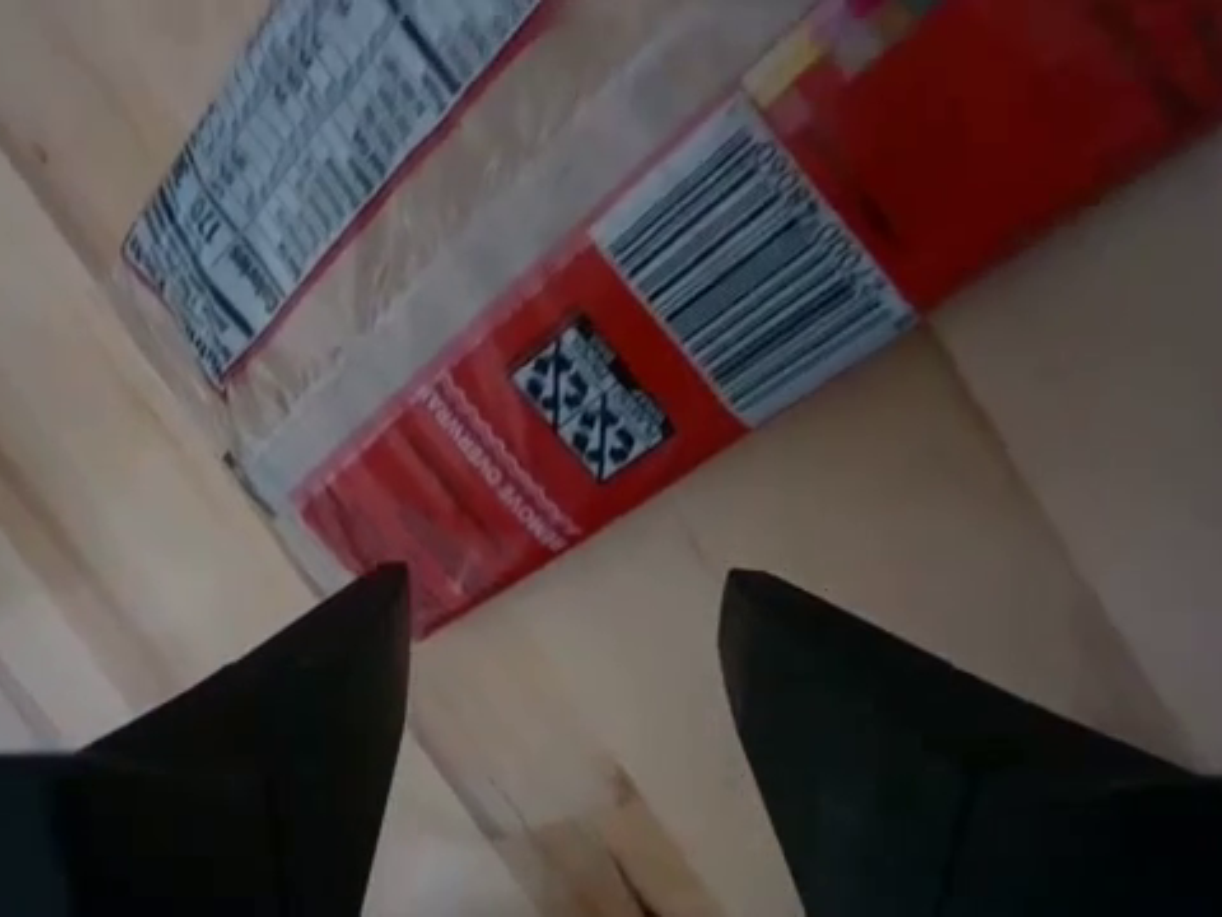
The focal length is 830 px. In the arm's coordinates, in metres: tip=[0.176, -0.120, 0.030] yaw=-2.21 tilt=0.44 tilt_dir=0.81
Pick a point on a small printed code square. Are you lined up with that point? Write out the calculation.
Small printed code square: at (604, 416)
Going straight down, the gripper lands at: (666, 508)
Offset right in the picture ~ -0.011 m
Offset up in the picture ~ 0.017 m
Picture right, in the arm's axes = (cos(yaw), sin(yaw)) = (cos(-2.21), sin(-2.21)) = (-0.597, -0.803)
Picture up, in the arm's axes = (-sin(yaw), cos(yaw)) = (0.803, -0.597)
Move = offset right * picture right + offset up * picture up = -0.011 * (-0.597, -0.803) + 0.017 * (0.803, -0.597) = (0.020, -0.001) m
Goal = tip + move = (0.176, -0.120) + (0.020, -0.001) = (0.196, -0.121) m
Length of the move = sqrt(0.020**2 + (-0.001)**2) = 0.02002 m
Lined up (within 0.02 m)? 0.02002 >= 0.02, so no
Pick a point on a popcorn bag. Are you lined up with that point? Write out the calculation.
Popcorn bag: at (535, 230)
Going straight down, the gripper lands at: (666, 508)
Offset right in the picture ~ -0.024 m
Offset up in the picture ~ 0.048 m
Picture right, in the arm's axes = (cos(yaw), sin(yaw)) = (cos(-2.21), sin(-2.21)) = (-0.597, -0.803)
Picture up, in the arm's axes = (-sin(yaw), cos(yaw)) = (0.803, -0.597)
Move = offset right * picture right + offset up * picture up = -0.024 * (-0.597, -0.803) + 0.048 * (0.803, -0.597) = (0.053, -0.009) m
Goal = tip + move = (0.176, -0.120) + (0.053, -0.009) = (0.229, -0.129) m
Length of the move = sqrt(0.053**2 + (-0.009)**2) = 0.054 m
Lined up (within 0.02 m)? 0.054 >= 0.02, so no
